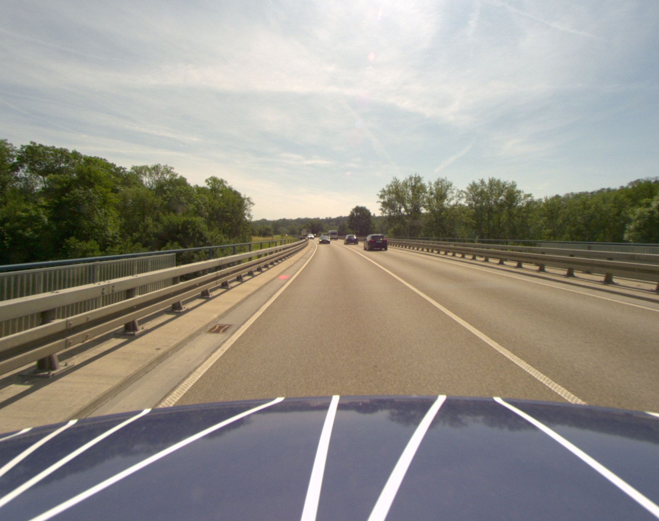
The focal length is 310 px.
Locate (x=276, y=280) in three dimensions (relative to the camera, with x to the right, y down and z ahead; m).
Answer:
(-1.91, 0.72, 11.65)

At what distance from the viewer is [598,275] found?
317 inches

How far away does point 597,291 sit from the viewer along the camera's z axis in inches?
304

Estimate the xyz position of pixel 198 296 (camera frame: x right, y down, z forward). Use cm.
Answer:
(-258, 70, 636)

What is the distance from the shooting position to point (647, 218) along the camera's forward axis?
75.3 feet

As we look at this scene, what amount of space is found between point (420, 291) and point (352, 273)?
4631 mm

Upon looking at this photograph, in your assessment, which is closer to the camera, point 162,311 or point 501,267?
point 162,311

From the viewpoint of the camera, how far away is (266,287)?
33.1ft

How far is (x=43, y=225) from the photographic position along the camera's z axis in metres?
44.7

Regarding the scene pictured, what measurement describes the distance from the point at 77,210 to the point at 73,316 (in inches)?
2196

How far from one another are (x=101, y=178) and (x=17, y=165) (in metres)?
30.1

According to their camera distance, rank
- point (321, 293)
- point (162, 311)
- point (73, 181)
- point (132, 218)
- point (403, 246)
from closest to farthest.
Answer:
point (162, 311) → point (321, 293) → point (403, 246) → point (73, 181) → point (132, 218)

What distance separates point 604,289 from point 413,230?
235ft

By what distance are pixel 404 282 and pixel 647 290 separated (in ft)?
19.8

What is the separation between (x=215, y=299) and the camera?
26.2 feet

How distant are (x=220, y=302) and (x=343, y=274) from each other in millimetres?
6430

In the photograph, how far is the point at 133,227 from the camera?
7502 centimetres

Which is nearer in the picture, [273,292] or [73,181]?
[273,292]

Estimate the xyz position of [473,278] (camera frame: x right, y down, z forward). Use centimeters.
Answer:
(493, 59, 1064)

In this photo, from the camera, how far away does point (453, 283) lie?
9929 mm

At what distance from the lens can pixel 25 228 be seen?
4523 cm

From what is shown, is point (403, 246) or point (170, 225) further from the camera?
point (170, 225)

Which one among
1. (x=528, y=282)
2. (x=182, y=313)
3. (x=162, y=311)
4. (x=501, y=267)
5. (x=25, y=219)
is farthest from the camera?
(x=25, y=219)
